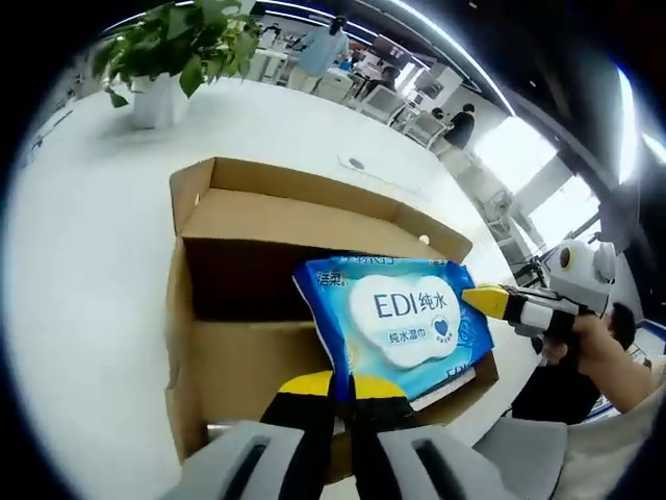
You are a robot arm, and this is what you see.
The extra depth of the spot at pixel (x=239, y=219) over the spot at pixel (x=170, y=291) is 7 cm.
The estimated distance from the spot at pixel (x=475, y=353) to the spot at pixel (x=321, y=172) is 37 cm.
The spot at pixel (x=418, y=291) has a depth from the camera of 17 cm.
Seen from the camera, the spot at pixel (x=475, y=353) lies at a depth of 16 cm.
Between the spot at pixel (x=455, y=321) and the spot at pixel (x=337, y=174), the more distant from the lens is the spot at pixel (x=337, y=174).
As the crow flies, the spot at pixel (x=337, y=174) to the spot at pixel (x=418, y=291) is 32 cm.
The camera is separated from the spot at pixel (x=321, y=172) by 38 cm.
